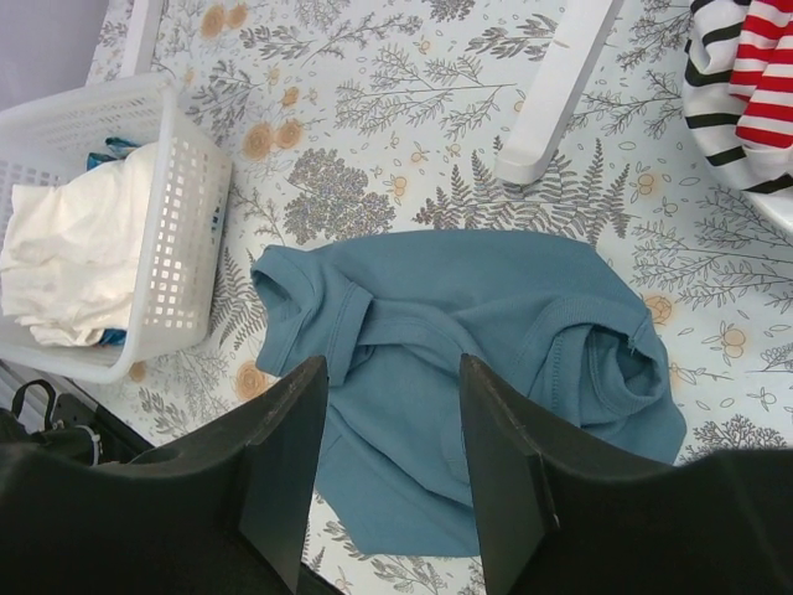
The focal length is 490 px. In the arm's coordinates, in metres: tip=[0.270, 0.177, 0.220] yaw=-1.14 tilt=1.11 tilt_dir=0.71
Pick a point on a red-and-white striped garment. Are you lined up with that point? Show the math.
Red-and-white striped garment: pixel (761, 79)
Spot straight below the gripper: (532, 375)
Gap right in the picture ≈ 0.115 m
Gap up in the picture ≈ 0.108 m
Picture right, in the arm's axes = (cos(yaw), sin(yaw)) = (cos(-1.14), sin(-1.14)) = (0.418, -0.909)
Picture up, in the arm's axes = (-sin(yaw), cos(yaw)) = (0.909, 0.418)
Move = gap right * picture right + gap up * picture up = 0.115 * (0.418, -0.909) + 0.108 * (0.909, 0.418) = (0.146, -0.059) m
Goal = tip + move = (0.270, 0.177) + (0.146, -0.059) = (0.416, 0.118) m
Length of the move = sqrt(0.146^2 + (-0.059)^2) = 0.157 m
Lined up (within 0.02 m)? 0.157 >= 0.02, so no
